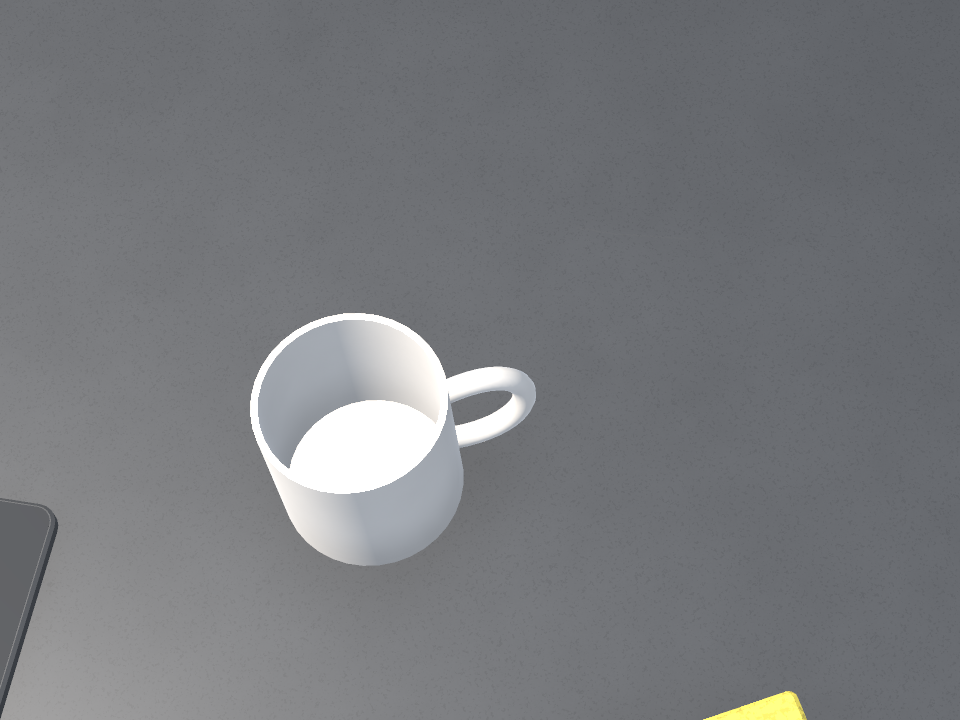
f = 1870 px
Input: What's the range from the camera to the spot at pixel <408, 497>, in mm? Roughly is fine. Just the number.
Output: 760
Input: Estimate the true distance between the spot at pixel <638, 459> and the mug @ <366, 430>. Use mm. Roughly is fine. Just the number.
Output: 122
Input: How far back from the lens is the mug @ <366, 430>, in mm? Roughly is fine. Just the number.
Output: 836
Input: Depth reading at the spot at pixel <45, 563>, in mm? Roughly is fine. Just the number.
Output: 818
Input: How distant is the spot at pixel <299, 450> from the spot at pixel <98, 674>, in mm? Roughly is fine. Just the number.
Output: 130
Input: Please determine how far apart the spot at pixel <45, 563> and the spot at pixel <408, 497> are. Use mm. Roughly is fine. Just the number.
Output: 174
